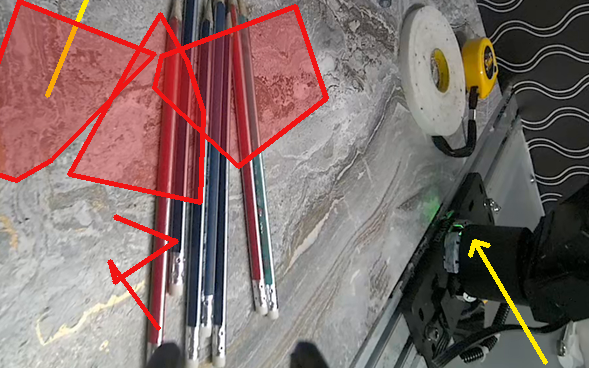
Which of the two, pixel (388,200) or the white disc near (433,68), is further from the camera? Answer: the white disc near (433,68)
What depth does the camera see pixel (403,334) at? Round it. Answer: around 39 cm
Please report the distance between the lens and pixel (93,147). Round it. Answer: around 19 cm
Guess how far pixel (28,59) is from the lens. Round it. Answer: around 17 cm
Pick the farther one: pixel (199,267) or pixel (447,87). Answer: pixel (447,87)
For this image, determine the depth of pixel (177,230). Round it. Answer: around 22 cm
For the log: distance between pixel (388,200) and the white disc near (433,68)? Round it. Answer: around 15 cm
